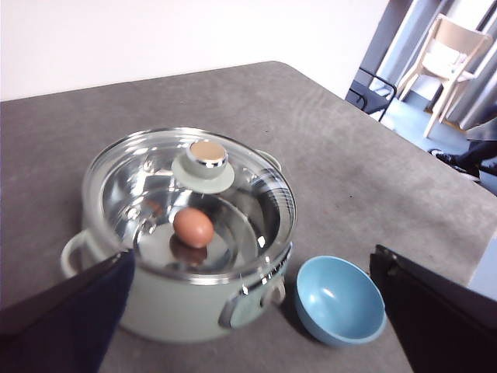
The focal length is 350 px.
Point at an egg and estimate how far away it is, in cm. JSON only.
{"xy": [194, 228], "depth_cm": 47.0}
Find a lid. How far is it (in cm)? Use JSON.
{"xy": [158, 172], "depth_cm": 44.6}
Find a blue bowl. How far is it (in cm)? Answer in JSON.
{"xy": [338, 302], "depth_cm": 48.3}
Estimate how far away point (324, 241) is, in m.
0.596
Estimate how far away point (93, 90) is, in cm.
75.7
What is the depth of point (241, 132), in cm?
78.1
